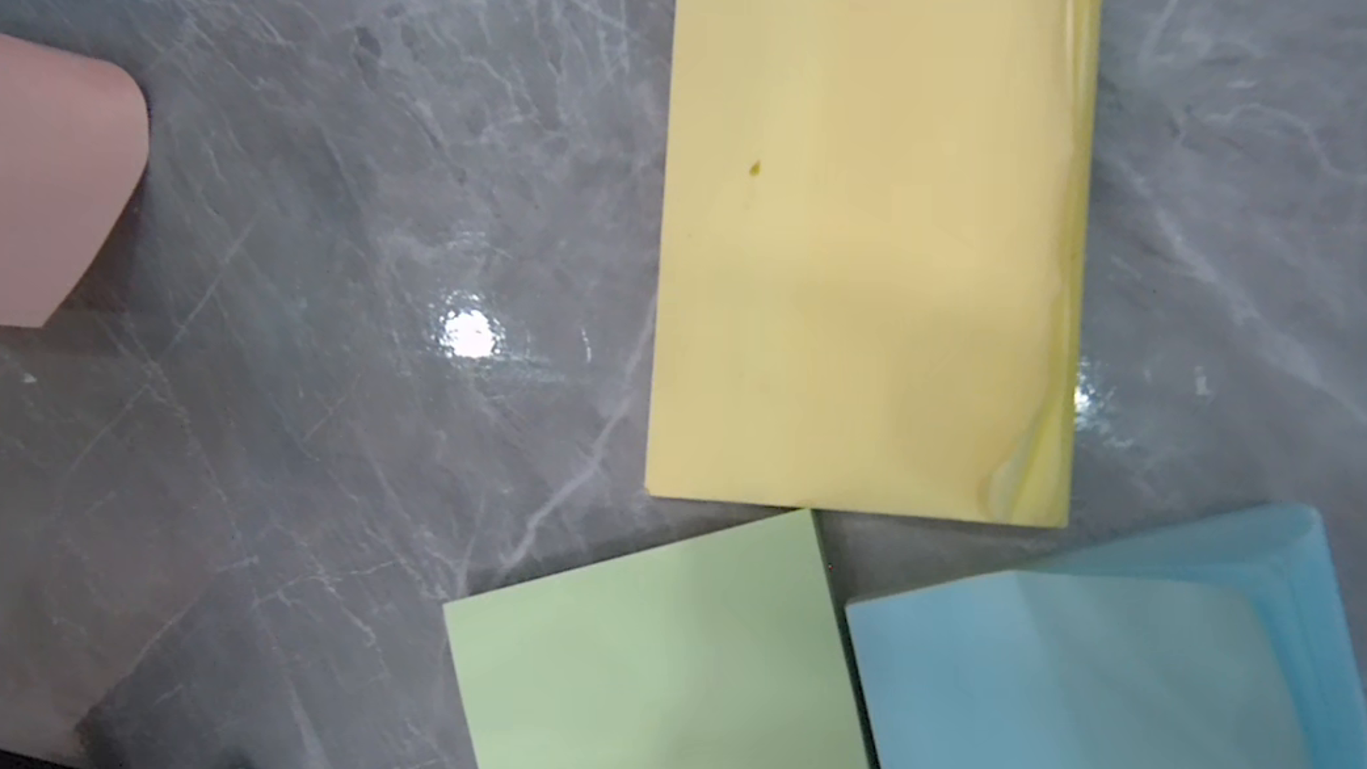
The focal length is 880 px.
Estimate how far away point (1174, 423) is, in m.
0.158
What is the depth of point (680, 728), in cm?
16.7
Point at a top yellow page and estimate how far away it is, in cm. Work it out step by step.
Location: (883, 79)
Edge pixels: (668, 145), (1087, 172)
Size in pixels = sqrt((1087 - 668)^2 + (172 - 145)^2) = 420 px
Actual size: about 7.6 cm
Depth = focal length * actual size / size in pixels = 880 * 7.6 / 420 = 15.9 cm
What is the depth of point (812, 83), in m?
0.160
